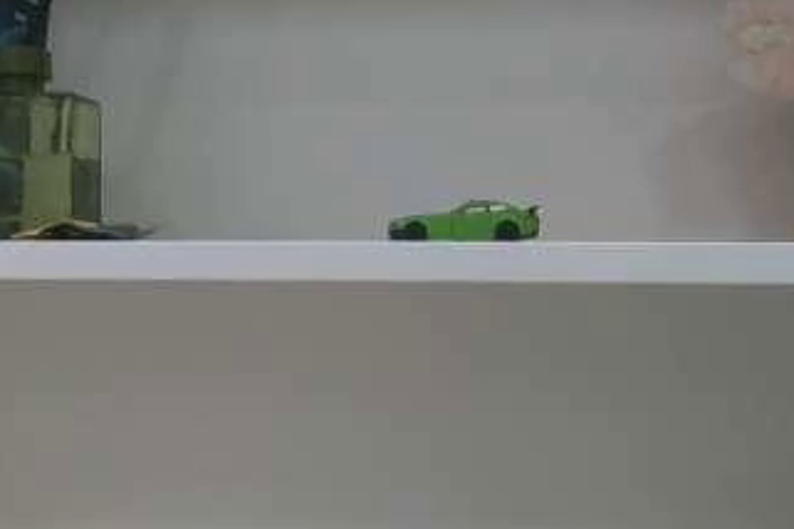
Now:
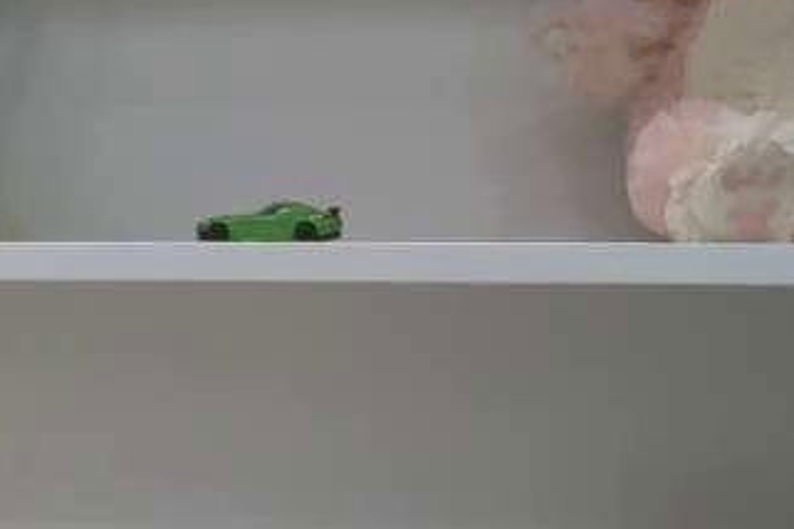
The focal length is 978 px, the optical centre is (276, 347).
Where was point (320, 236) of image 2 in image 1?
[520, 235]
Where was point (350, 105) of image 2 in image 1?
[511, 102]
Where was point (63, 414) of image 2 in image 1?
[210, 416]
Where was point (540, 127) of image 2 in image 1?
[707, 125]
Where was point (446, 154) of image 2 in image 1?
[609, 153]
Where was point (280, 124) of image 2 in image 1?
[439, 122]
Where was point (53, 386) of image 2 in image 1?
[200, 388]
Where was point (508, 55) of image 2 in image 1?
[675, 52]
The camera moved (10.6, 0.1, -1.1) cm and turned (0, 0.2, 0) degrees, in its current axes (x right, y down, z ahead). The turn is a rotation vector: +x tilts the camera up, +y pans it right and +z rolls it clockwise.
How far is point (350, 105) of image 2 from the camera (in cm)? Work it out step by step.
In image 1: (511, 102)
Lens distortion: small
Without the rotation = (511, 102) rotated by (0, -0.2, 0) degrees = (507, 102)
Disparity in x = 507 - 350 = 157 px
Pixels from centre = 507 - 276 = 231 px
Depth = (focal length * move right - pixels from centre * move ahead) / disparity = (978 * 10.6 - 231 * (-1.1)) / 157 = (10366.8 - (-254.1)) / 157 = 10620.9 / 157 = 67.6 cm
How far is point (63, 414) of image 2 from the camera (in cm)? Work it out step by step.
In image 1: (210, 416)
Lens distortion: small
Without the rotation = (210, 416) rotated by (0, -0.2, 0) degrees = (207, 416)
Disparity in x = 207 - 63 = 144 px
Pixels from centre = 207 - 276 = -69 px
Depth = (focal length * move right - pixels from centre * move ahead) / disparity = (978 * 10.6 - (-69) * (-1.1)) / 144 = (10366.8 - 75.9) / 144 = 10290.9 / 144 = 71.5 cm
